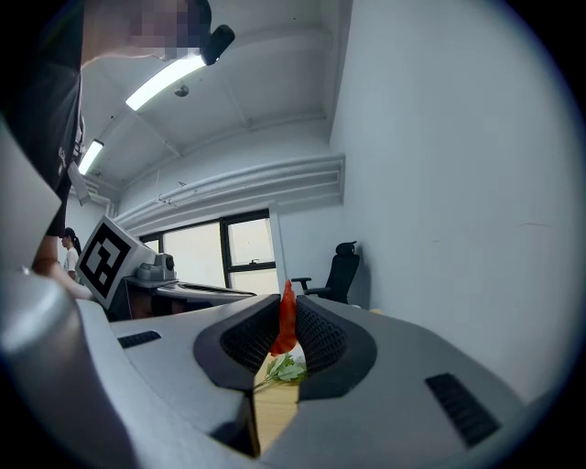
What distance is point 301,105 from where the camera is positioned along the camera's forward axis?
5.996 ft

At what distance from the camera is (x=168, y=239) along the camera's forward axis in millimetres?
2447

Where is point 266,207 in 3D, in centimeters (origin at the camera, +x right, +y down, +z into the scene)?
(-36.2, -35.5, 212.3)

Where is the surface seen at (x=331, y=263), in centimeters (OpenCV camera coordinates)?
(56.1, 44.5, 178.7)

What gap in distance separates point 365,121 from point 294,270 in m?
1.792

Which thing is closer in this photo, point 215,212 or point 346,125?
point 346,125

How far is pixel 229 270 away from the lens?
217.3cm

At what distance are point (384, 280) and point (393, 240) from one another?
1.340 feet

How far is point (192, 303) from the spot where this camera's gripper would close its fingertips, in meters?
0.090

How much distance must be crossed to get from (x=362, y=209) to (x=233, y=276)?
2149mm

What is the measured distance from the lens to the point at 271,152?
6.327ft

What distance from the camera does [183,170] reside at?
207.7cm

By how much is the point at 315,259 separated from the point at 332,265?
246 millimetres

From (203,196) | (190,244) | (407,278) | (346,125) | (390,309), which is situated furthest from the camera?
(190,244)

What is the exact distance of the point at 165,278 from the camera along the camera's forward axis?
0.456 feet

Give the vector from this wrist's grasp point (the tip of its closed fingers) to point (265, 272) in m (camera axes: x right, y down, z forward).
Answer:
(-0.379, 0.623, 2.034)

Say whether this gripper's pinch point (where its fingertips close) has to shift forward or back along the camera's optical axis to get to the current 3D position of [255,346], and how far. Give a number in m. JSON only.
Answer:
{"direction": "back", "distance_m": 0.034}

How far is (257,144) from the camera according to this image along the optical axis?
197.3 cm

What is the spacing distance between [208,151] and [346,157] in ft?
7.452

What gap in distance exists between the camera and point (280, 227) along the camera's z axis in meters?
1.923

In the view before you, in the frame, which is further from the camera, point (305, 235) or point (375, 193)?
point (305, 235)

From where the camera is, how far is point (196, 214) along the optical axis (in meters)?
2.103

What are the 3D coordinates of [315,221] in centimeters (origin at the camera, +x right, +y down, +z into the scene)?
(34.9, -12.5, 188.6)

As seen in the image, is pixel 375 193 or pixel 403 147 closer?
pixel 403 147

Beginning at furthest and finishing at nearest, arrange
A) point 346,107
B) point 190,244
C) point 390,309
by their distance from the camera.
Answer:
point 190,244 → point 346,107 → point 390,309

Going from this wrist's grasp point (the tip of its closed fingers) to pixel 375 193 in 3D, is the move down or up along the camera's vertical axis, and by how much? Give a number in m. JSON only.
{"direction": "up", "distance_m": 0.347}

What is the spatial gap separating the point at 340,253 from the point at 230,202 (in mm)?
1754
